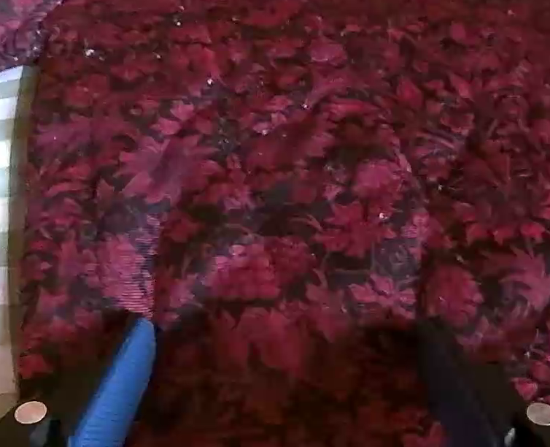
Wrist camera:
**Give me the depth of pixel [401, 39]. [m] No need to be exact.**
0.19 m.

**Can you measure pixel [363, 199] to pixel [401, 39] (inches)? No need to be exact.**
4 in.

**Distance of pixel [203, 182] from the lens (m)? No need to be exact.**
0.14 m.

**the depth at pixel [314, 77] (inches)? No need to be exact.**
7 in.

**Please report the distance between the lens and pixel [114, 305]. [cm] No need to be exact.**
12 cm.

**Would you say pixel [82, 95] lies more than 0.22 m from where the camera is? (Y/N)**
N.

